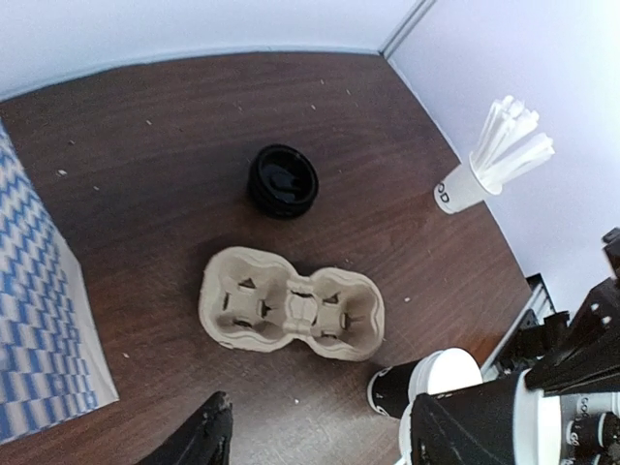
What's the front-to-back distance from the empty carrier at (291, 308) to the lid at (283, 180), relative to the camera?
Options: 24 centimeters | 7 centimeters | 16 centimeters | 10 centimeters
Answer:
7 centimeters
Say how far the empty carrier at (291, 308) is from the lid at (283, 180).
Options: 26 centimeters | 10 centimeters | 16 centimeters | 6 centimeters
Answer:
16 centimeters
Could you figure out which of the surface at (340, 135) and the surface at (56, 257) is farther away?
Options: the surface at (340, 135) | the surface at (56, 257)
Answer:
the surface at (340, 135)
